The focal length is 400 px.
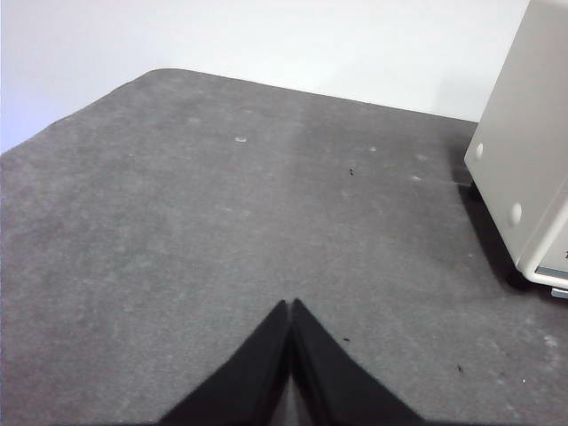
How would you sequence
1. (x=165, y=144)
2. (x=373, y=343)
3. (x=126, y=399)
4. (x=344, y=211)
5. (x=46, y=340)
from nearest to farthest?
(x=126, y=399)
(x=46, y=340)
(x=373, y=343)
(x=344, y=211)
(x=165, y=144)

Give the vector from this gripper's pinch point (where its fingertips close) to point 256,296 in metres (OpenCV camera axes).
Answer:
(-0.025, 0.029, 0.161)

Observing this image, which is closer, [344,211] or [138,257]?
[138,257]

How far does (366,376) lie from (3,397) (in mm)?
212

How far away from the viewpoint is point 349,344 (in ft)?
0.857

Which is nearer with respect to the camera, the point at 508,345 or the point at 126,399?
the point at 126,399

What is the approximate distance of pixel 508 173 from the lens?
352mm

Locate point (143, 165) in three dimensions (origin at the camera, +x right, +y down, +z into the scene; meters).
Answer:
(-0.151, -0.049, 0.413)

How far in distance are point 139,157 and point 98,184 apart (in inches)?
2.54

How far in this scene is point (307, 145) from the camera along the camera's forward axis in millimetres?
515

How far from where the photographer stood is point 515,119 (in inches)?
14.09

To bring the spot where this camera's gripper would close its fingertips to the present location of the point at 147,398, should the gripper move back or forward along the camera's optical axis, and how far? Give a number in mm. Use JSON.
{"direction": "forward", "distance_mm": 90}

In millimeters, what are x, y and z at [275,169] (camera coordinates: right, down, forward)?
(-17, -50, 449)

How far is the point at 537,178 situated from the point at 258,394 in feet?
0.993

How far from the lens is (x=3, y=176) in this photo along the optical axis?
0.363m

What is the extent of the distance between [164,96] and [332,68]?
0.271 metres

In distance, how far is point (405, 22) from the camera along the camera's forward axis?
616 mm

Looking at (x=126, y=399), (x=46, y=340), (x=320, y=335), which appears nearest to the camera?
(x=320, y=335)

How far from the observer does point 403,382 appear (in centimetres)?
24.4

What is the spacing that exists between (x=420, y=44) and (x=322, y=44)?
0.152 metres

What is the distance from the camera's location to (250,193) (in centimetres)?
39.8

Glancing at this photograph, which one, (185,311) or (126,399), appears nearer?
(126,399)

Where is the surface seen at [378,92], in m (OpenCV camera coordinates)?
(0.147, -0.203, 0.677)

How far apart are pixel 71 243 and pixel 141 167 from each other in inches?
5.06

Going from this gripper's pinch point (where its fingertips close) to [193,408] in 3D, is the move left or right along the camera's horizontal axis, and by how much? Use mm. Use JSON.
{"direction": "left", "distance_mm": 18}

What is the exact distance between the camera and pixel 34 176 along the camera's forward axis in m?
0.368

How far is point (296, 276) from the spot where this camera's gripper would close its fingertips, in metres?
0.185
